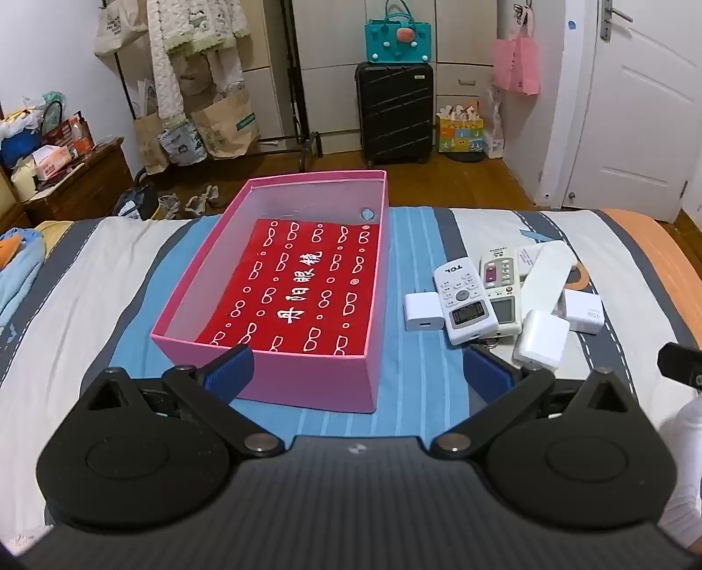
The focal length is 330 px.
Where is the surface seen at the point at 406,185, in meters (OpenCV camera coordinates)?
(0.253, -0.422, 1.491)

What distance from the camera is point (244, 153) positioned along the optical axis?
146.3cm

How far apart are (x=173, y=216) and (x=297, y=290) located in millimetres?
1305

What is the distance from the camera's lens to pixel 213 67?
4.233 feet

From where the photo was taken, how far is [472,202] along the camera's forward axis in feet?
4.47

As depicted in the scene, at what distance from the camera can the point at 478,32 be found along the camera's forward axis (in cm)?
127.8

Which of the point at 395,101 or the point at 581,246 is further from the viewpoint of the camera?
the point at 395,101

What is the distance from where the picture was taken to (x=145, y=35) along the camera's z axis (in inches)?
41.38

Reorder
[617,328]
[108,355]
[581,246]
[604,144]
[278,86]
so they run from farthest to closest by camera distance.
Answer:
[278,86], [604,144], [581,246], [108,355], [617,328]

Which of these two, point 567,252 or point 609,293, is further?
point 567,252

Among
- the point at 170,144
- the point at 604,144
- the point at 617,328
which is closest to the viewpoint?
the point at 617,328

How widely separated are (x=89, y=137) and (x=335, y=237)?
1.14m

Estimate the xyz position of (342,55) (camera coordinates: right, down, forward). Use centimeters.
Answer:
(-5.0, -108.5, 136.4)

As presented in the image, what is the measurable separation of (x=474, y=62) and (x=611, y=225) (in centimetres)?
140.2

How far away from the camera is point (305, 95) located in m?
1.51

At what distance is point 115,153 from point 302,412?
124.4 centimetres

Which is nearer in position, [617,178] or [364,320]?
[364,320]

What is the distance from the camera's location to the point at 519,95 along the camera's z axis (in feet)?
4.16

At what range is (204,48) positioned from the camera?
1033mm

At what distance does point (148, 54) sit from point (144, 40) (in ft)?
0.28

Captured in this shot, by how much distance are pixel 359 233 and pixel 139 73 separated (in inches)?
65.27

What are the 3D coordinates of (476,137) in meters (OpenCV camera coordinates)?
(0.689, -0.769, 1.628)

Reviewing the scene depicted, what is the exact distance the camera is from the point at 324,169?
1.65 meters
